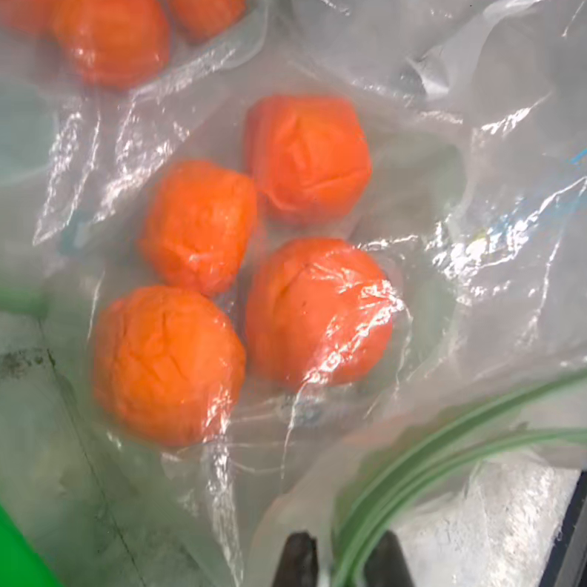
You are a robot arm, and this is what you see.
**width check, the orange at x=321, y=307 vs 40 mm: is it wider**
yes

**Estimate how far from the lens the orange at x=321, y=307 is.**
approximately 23.8 cm

